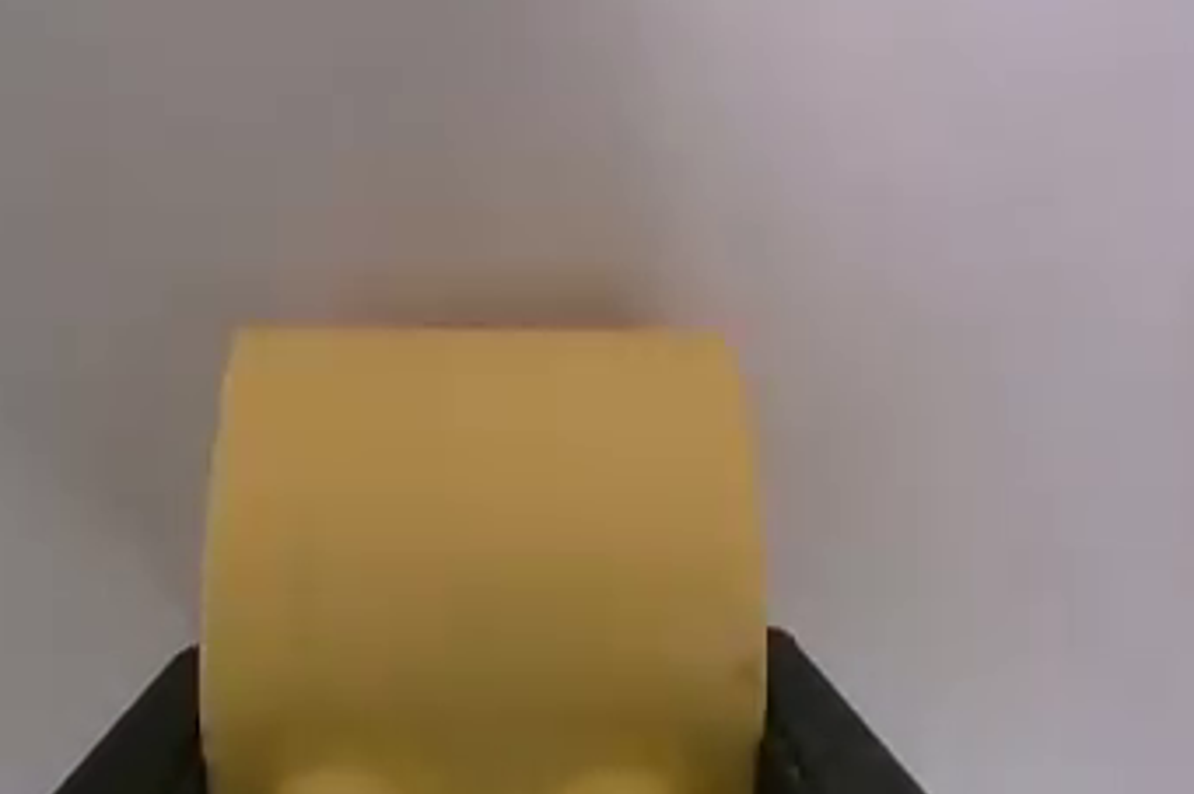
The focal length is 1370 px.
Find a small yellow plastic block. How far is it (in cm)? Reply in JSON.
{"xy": [488, 554], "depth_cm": 7.7}
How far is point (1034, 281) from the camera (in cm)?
10.0
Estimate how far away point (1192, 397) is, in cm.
10.3
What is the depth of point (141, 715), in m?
0.079
